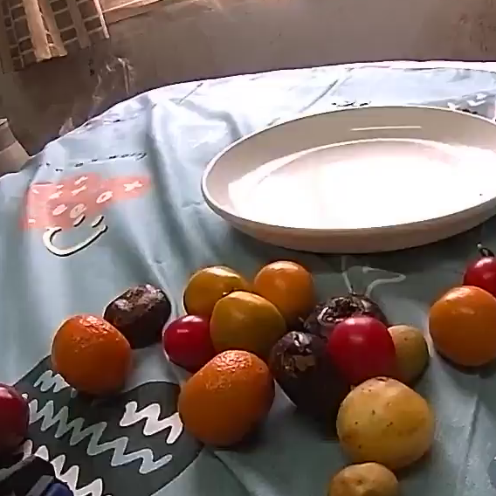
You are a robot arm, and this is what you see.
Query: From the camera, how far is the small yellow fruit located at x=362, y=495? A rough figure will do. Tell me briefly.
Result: Roughly 185 mm.
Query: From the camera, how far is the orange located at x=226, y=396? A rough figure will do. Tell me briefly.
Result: Roughly 222 mm.
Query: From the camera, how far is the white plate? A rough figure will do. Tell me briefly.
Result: Roughly 426 mm.
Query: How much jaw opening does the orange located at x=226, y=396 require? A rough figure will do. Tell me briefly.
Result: I'd put it at 44 mm.
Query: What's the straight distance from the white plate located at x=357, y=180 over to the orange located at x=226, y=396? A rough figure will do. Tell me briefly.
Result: 263 mm
